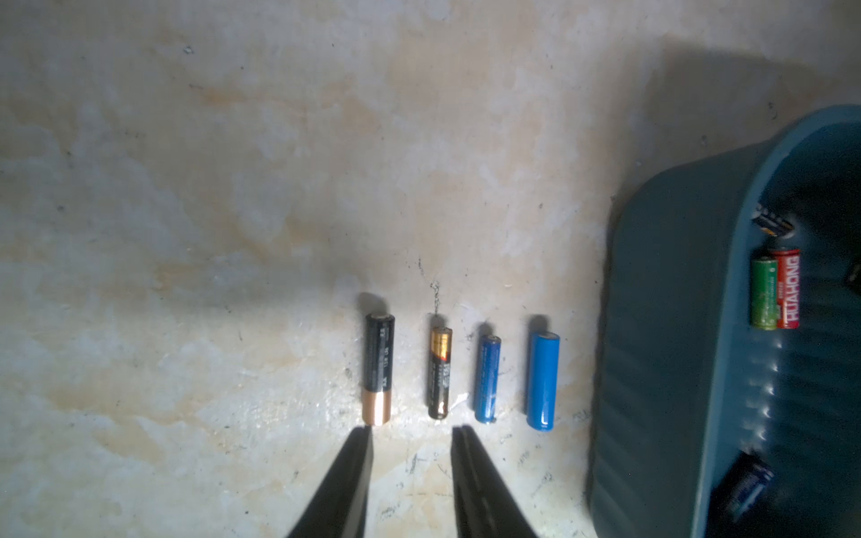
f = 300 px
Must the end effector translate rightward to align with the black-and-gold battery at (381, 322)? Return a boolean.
false
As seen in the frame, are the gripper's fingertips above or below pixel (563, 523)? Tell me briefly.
In the frame, the gripper's fingertips are above pixel (563, 523).
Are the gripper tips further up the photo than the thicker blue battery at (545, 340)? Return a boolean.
False.
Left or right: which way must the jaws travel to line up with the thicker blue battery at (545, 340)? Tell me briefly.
Looks like right.
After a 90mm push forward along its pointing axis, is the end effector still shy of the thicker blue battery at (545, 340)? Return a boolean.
false
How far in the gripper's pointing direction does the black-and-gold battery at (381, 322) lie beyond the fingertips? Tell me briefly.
49mm.
